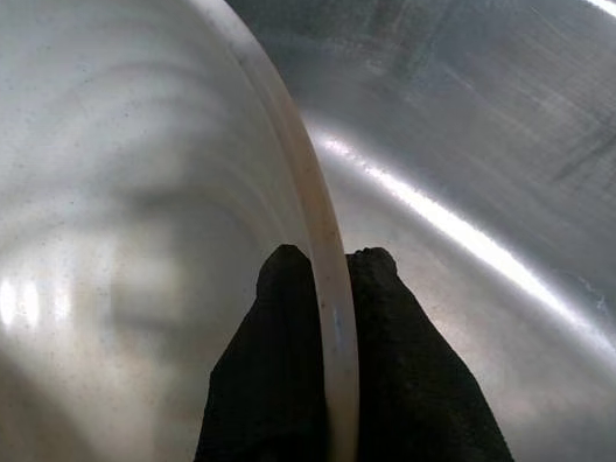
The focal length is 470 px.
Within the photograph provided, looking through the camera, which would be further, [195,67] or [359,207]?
[359,207]

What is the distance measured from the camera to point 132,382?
0.14 m

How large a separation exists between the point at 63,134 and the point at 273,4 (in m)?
0.17

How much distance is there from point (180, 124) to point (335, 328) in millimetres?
78

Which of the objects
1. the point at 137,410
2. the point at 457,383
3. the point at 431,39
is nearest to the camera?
the point at 457,383

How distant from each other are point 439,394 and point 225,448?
0.03 metres

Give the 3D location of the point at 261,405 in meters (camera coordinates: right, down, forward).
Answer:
(-0.006, 0.022, 0.059)

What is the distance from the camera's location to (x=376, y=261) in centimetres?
8.0

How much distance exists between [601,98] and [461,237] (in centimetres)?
12.0

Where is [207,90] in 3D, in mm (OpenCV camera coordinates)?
(-23, -32, 105)

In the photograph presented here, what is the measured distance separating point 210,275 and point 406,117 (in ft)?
0.72

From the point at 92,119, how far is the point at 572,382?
328mm

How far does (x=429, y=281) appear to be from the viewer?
32.0 cm

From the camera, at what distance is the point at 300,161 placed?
67 millimetres

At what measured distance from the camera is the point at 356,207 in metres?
0.33

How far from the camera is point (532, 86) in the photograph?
0.879 ft

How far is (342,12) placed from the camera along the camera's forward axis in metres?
0.27

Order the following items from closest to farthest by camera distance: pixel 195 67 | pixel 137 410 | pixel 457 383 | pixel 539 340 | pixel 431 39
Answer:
pixel 457 383 → pixel 195 67 → pixel 137 410 → pixel 431 39 → pixel 539 340

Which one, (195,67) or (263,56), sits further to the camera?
(195,67)

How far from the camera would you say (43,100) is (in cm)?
12.9

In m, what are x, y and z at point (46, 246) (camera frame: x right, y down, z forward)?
(-0.081, 0.005, 0.141)

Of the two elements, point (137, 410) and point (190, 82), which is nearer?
point (190, 82)

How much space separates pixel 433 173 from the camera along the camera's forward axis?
0.32m
